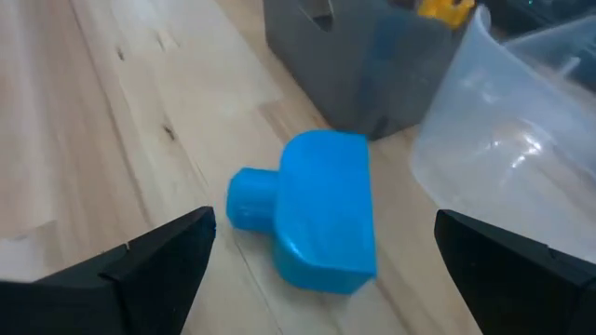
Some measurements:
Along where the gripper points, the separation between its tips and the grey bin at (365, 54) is 4.3 cm.
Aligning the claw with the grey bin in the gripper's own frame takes 1.8 cm to the right and 5.6 cm up.
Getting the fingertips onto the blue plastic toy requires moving 0.9 cm to the left, 0.3 cm up and 0.8 cm forward.
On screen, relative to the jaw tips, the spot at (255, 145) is higher.
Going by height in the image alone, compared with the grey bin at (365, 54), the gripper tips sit lower.
